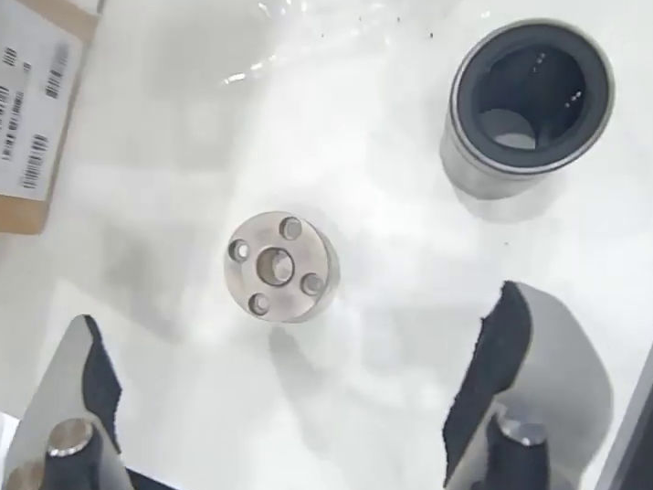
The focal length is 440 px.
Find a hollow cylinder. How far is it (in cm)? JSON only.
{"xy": [526, 106], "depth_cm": 18.1}
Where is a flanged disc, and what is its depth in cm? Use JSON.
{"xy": [281, 266], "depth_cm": 23.3}
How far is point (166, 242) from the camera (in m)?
0.26
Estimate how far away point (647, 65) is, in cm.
18.5
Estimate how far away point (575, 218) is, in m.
0.20
